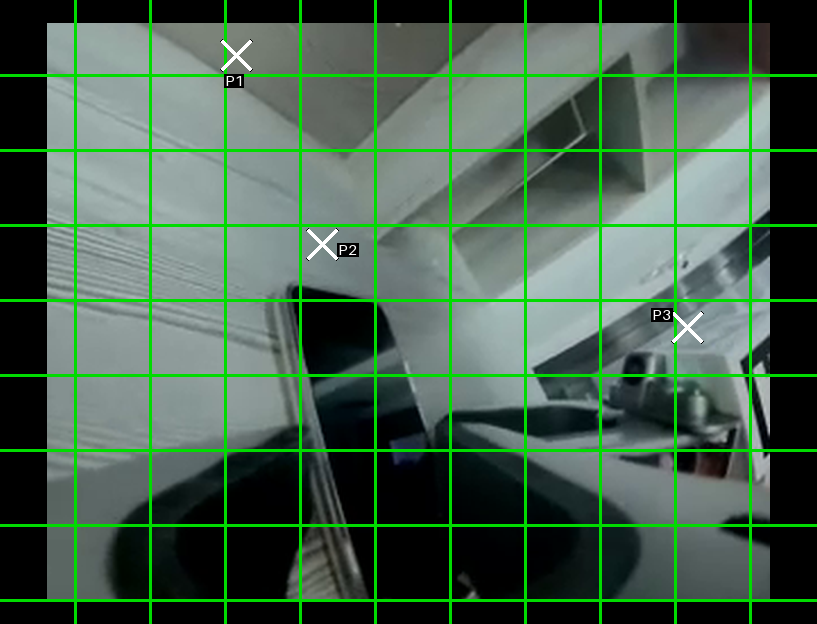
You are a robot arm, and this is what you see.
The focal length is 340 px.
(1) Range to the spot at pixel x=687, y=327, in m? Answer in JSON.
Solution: {"result_m": 1.710}
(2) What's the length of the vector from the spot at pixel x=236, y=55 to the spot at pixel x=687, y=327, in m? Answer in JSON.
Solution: {"result_m": 2.320}
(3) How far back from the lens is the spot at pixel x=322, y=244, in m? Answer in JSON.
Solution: {"result_m": 0.225}
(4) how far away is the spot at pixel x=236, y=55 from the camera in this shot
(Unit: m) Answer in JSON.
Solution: {"result_m": 0.220}
